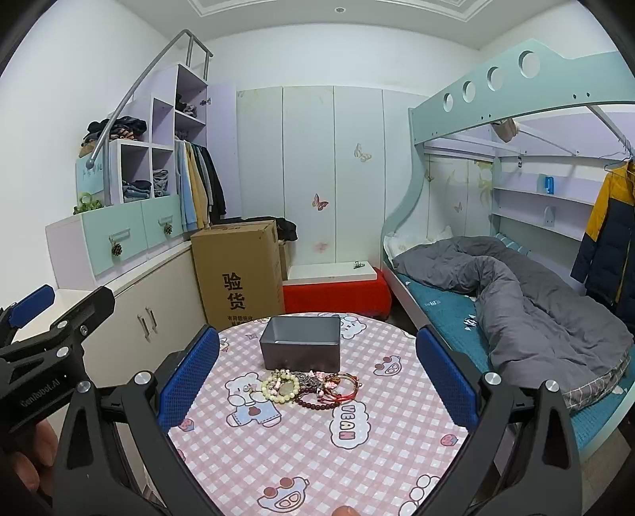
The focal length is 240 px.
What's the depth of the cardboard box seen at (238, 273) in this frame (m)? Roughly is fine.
1.3
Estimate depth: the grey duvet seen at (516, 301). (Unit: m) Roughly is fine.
0.7
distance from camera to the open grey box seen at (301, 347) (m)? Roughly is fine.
0.4
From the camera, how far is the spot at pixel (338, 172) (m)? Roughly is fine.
1.8
